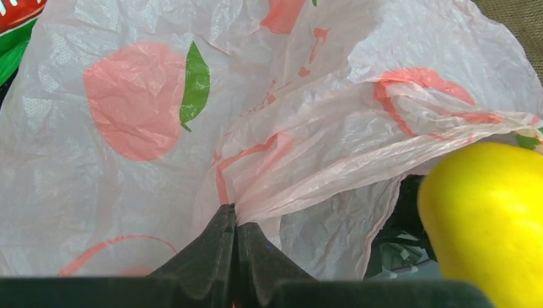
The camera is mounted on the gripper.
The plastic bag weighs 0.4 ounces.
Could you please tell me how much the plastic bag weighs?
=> The plastic bag weighs 0.4 ounces.
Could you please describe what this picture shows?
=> A dark gripper is pinching a thin, whitish plastic bag printed with pinkish-red shapes and green leaves, with a smooth yellow object at the right.
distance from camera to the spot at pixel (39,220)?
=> I'd say 197 millimeters.
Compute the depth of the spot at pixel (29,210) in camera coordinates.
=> 196 millimeters from the camera.
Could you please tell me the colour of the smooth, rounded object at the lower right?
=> The smooth, rounded object is yellow.
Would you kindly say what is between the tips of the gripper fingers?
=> Part of the plastic bag
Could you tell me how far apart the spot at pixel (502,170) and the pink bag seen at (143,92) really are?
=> Around 182 millimeters, point to point.
